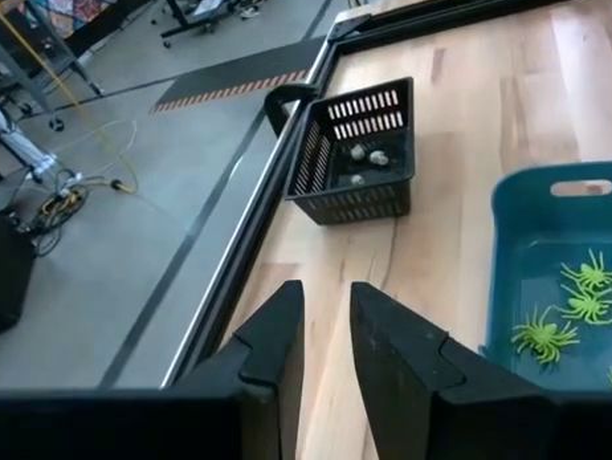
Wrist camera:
### Horizontally in the image, is the black bin at (354, 169) on the left or the right of the teal bin at (522, 235)?
left

### Look at the black bin at (354, 169). Is the teal bin at (522, 235) farther from the camera than that, or closer?
closer

